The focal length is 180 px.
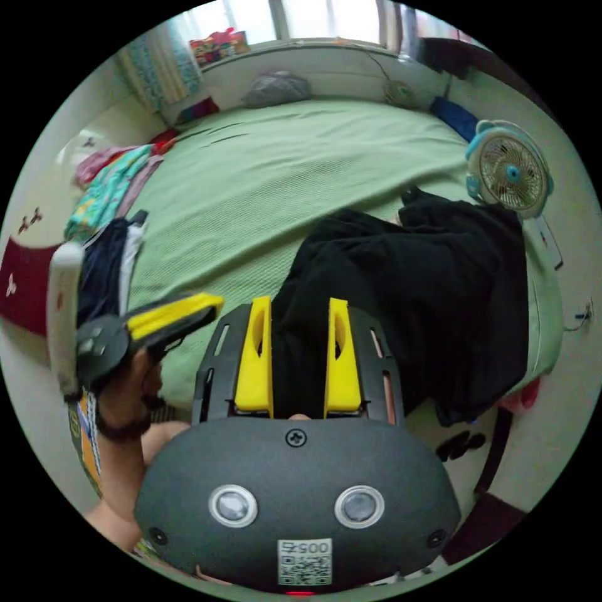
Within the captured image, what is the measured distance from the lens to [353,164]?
33.4cm

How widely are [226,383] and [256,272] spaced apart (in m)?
0.24

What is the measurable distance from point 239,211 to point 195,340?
0.27 m

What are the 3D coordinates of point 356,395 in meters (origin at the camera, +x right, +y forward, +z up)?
(0.021, 0.063, -0.036)

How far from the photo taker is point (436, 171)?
0.29 m

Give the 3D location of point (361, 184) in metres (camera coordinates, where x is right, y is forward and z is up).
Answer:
(0.126, 0.313, 0.261)

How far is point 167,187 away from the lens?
0.42 m

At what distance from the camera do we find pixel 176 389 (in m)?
0.26

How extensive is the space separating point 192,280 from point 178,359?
147 millimetres

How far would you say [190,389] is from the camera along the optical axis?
0.25 meters

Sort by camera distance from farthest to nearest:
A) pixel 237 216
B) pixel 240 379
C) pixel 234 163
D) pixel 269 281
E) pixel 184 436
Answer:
pixel 234 163
pixel 237 216
pixel 269 281
pixel 240 379
pixel 184 436

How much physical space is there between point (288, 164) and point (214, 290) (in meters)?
0.35

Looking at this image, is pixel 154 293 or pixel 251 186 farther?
pixel 251 186

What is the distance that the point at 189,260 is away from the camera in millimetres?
302

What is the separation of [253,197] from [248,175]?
0.10 m

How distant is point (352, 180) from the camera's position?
32.1 cm

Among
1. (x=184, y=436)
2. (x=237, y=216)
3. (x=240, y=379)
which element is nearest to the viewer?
(x=184, y=436)

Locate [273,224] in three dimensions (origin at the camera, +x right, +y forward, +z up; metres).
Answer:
(-0.054, 0.299, 0.149)

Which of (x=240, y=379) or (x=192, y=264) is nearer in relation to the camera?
(x=240, y=379)

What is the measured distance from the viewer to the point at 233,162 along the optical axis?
38.8 centimetres

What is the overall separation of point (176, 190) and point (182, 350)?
49.0 cm

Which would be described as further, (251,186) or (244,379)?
(251,186)

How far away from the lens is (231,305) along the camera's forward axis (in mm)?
269
